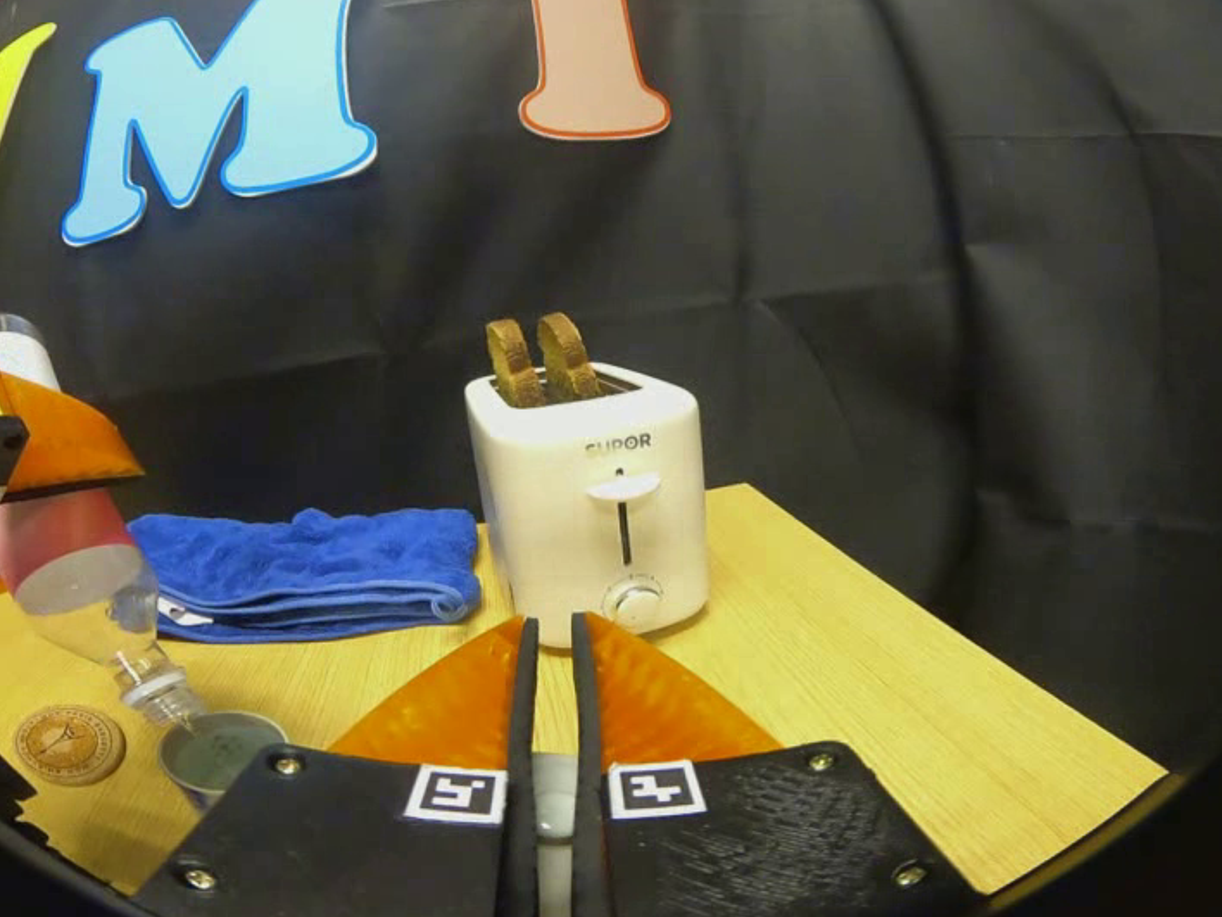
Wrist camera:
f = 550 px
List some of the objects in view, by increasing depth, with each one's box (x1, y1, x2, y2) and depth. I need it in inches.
1. white toaster: [464, 361, 709, 648], 11.0 in
2. blue towel: [129, 509, 480, 642], 14.6 in

